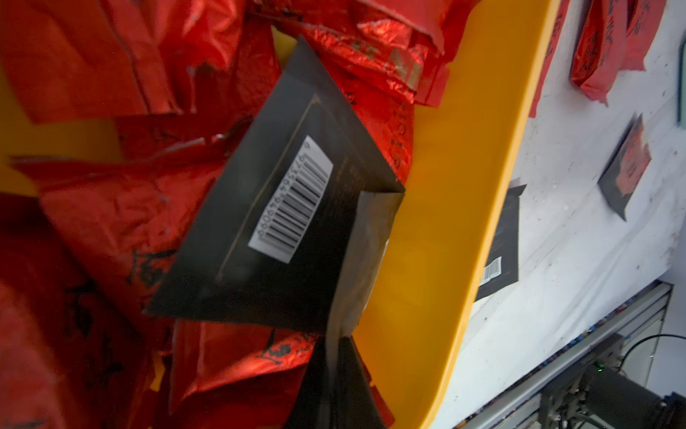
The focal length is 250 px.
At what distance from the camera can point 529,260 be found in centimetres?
24.9

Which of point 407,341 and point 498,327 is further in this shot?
point 498,327

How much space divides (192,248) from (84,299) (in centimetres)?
3.5

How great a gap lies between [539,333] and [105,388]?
1.228 feet

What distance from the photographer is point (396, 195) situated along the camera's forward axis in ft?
0.400

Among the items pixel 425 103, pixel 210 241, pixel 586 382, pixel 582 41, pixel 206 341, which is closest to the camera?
pixel 210 241

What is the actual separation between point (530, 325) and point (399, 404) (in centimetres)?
24.1

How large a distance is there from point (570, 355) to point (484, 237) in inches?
15.56

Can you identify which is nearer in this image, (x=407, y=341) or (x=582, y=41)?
(x=407, y=341)

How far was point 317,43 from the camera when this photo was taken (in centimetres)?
9.3

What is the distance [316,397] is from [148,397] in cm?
7.1

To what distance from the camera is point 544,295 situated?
277 mm

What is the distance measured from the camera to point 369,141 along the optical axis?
9.9 cm

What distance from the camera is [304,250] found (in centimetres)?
8.2

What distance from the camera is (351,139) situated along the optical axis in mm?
91

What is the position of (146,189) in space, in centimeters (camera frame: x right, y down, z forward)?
(-5.3, -0.6, 6.6)

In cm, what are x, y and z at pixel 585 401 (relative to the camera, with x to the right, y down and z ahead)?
(32.3, 23.2, 34.2)

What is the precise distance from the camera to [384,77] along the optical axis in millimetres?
103

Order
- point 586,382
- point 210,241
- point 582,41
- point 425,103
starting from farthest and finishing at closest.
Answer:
point 586,382 > point 582,41 > point 425,103 > point 210,241

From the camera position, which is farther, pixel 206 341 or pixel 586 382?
pixel 586 382

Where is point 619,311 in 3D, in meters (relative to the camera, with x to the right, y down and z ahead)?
(0.433, 0.142, 0.402)

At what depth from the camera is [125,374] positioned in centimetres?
7.7

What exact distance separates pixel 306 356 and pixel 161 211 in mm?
83
